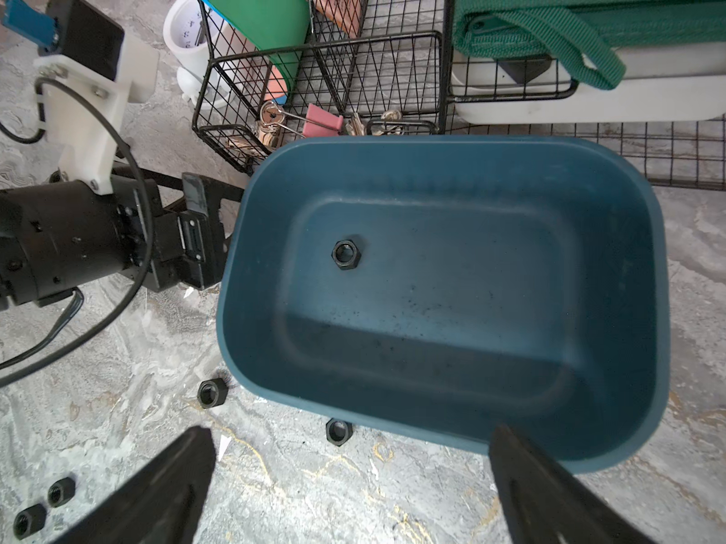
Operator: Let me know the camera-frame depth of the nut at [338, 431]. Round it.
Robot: around 9 inches
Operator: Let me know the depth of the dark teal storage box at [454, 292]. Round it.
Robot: around 9 inches
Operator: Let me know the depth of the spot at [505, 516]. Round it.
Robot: around 3 inches
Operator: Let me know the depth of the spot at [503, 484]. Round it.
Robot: around 4 inches
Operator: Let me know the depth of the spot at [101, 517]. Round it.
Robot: around 2 inches
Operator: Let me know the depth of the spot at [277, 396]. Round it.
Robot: around 7 inches
